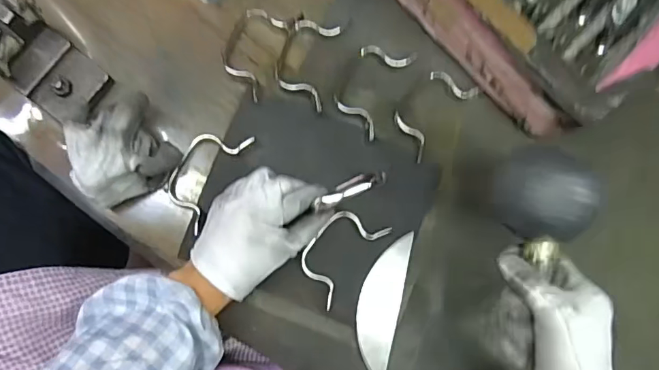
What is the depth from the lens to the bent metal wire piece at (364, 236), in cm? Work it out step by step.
Edges: (390, 227), (326, 311)
True size across the view ≈ 9.9 cm
Size in the image = √((390 − 326)² + (311 − 227)²) = 106 px
Focal length ≈ 500 px
Depth = focal length × true size / size in the image = 500 × 9.9 / 106 = 46.7 cm
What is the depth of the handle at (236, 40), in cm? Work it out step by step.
Edges: (287, 21), (253, 100)
True size across the view ≈ 8.3 cm
Size in the image = √((287 − 253)² + (100 − 21)²) = 86 px
Depth = focal length × true size / size in the image = 500 × 8.3 / 86 = 48.3 cm
